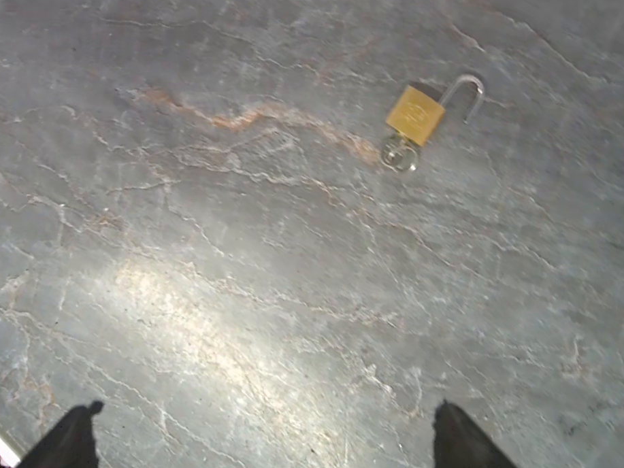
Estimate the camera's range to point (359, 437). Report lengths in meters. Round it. 0.30 meters
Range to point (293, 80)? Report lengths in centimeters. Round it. 28 centimeters
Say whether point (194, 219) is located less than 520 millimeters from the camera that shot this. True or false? True
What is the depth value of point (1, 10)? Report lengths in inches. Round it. 12 inches
